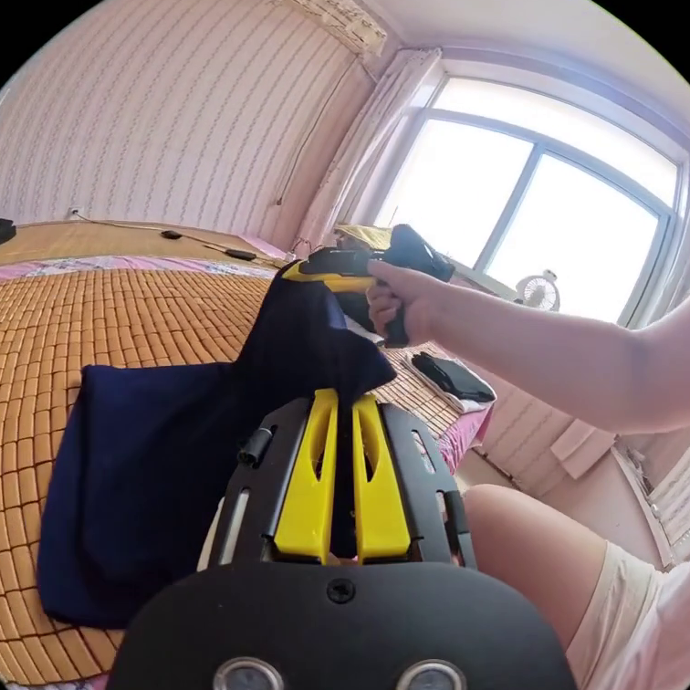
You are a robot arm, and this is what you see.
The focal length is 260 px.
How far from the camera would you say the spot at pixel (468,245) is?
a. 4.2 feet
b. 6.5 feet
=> b. 6.5 feet
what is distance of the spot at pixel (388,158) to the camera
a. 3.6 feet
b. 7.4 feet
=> b. 7.4 feet
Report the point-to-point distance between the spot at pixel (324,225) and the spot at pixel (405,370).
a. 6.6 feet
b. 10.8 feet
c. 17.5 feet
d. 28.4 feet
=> a. 6.6 feet
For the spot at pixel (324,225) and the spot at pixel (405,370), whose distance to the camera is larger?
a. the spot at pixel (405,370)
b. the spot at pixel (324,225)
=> b. the spot at pixel (324,225)
